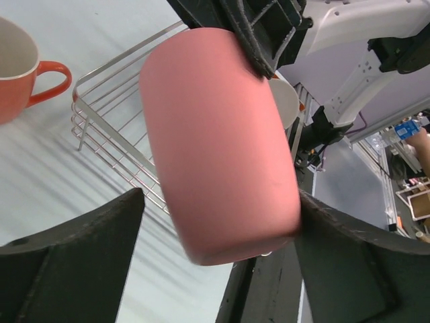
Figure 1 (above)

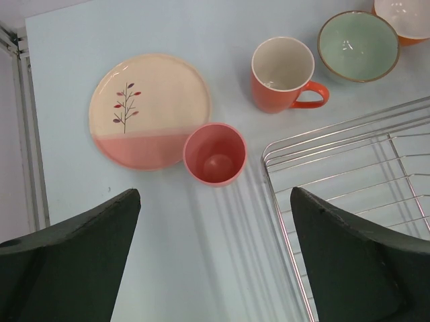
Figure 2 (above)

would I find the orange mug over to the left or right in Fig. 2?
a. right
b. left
a.

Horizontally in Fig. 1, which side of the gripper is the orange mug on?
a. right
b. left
b.

